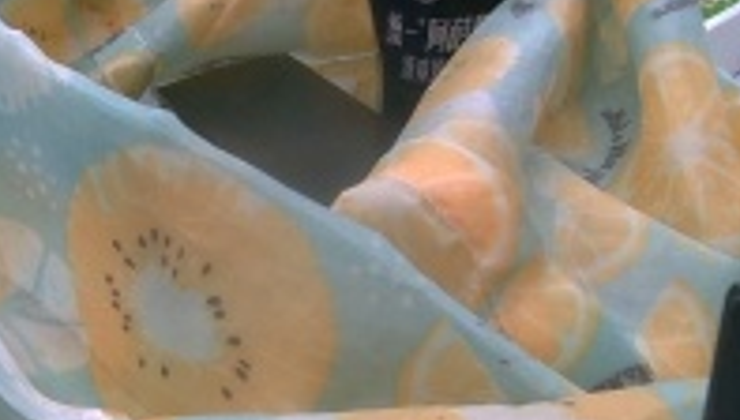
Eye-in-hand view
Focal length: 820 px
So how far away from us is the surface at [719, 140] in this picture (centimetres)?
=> 19.4
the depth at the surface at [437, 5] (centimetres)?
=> 23.4
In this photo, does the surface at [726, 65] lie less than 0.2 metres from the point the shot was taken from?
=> No.
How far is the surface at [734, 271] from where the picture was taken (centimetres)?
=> 17.0
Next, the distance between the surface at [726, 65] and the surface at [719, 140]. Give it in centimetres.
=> 19.7
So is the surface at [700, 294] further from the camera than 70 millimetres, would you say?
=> Yes.
